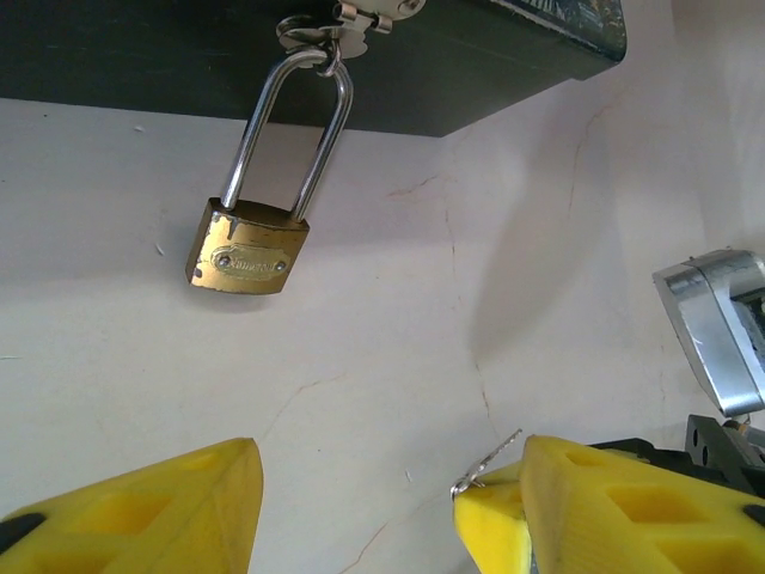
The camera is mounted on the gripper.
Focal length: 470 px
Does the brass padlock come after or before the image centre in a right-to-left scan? After
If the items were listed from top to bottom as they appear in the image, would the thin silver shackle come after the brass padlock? No
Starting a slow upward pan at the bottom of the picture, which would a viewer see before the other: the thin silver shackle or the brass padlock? The brass padlock
